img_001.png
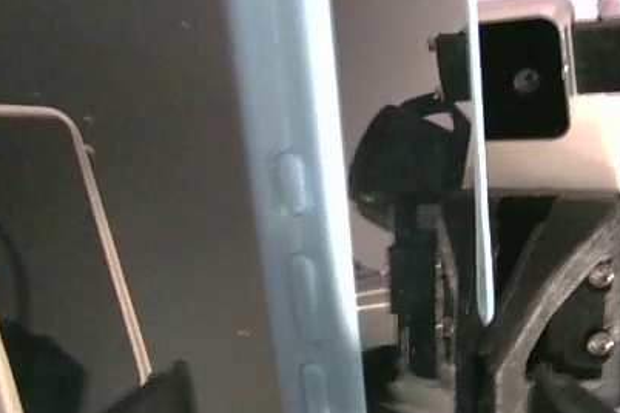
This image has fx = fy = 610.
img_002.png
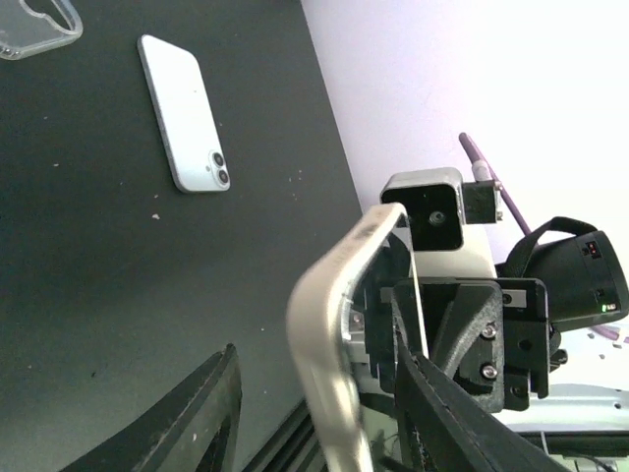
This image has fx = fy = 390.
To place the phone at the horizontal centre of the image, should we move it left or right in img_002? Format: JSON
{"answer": "right"}
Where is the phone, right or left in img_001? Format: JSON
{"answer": "left"}
